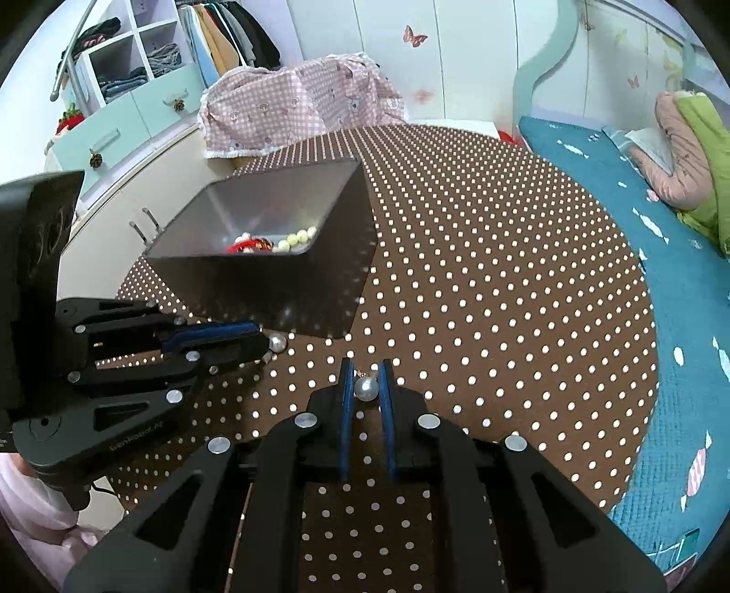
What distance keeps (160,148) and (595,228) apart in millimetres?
1192

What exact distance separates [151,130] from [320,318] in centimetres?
117.0

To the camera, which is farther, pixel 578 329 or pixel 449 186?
pixel 449 186

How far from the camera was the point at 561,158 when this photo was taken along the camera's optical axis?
2.580 ft

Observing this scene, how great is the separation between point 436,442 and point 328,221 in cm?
10.5

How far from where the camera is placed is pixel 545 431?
0.349 feet

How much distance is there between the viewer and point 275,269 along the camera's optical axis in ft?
0.412

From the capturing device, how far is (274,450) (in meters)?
0.064

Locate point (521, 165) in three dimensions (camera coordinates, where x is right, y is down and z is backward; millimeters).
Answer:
(178, -150, -260)

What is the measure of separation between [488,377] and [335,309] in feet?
0.293

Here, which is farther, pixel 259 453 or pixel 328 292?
pixel 328 292

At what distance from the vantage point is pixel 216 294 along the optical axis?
162mm

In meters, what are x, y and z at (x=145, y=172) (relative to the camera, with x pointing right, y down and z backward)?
(-0.757, -0.434, -0.682)

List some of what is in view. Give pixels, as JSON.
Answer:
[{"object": "bead bracelet", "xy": [297, 238]}, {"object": "red cord", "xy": [242, 247]}]

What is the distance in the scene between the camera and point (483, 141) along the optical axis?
1.027 ft

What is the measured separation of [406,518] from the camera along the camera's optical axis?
0.097 metres

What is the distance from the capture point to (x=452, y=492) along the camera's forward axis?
0.166 feet

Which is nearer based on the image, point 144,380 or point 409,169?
point 144,380
